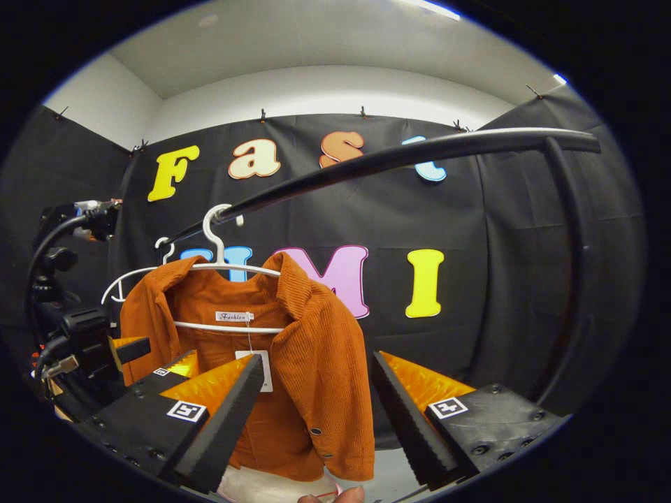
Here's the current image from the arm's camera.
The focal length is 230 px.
[INFO] estimated 3D distance, the spot at pixel (229, 344) to the spot at pixel (353, 220): 69.2 centimetres
[INFO] farthest of the spot at pixel (229, 344) and the spot at pixel (353, 220): the spot at pixel (353, 220)
[INFO] depth reading for the spot at pixel (423, 160): 13.4 centimetres
[INFO] real distance the spot at pixel (254, 277) to the spot at pixel (423, 160): 28.8 centimetres
[INFO] the spot at pixel (254, 277) depth from viewpoint: 32.3 centimetres
[INFO] the spot at pixel (257, 100) to the spot at pixel (296, 424) dist: 166.9 centimetres
